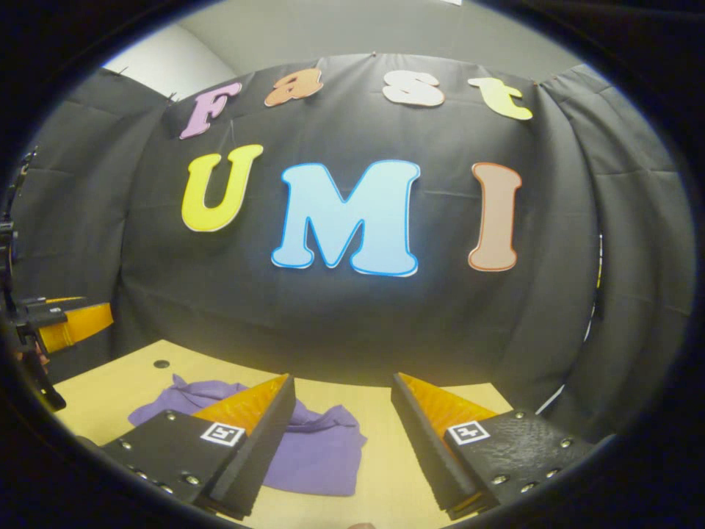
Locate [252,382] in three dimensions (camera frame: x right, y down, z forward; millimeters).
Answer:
(-272, 365, 530)

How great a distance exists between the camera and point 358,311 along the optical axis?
1.787 feet

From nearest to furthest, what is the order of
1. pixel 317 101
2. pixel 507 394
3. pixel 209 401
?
pixel 209 401 → pixel 507 394 → pixel 317 101

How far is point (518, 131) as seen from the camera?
1.531ft

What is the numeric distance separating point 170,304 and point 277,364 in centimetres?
45.1

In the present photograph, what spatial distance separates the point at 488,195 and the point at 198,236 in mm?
816

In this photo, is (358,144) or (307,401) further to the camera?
(358,144)

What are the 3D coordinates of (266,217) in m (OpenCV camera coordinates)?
(-0.224, -0.142, 0.580)

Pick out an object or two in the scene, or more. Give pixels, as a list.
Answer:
- garment (320, 452)
- table (96, 386)

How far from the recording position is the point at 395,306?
20.94 inches

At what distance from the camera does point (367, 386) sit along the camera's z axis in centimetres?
57.0

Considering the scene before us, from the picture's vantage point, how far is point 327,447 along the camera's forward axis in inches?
12.24

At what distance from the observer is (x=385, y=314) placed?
0.537 meters

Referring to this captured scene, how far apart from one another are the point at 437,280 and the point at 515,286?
0.733ft

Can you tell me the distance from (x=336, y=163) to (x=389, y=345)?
0.537 meters

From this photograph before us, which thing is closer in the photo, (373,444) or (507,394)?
(373,444)

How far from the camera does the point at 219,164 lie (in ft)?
2.041

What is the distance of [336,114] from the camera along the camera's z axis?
1.843 feet
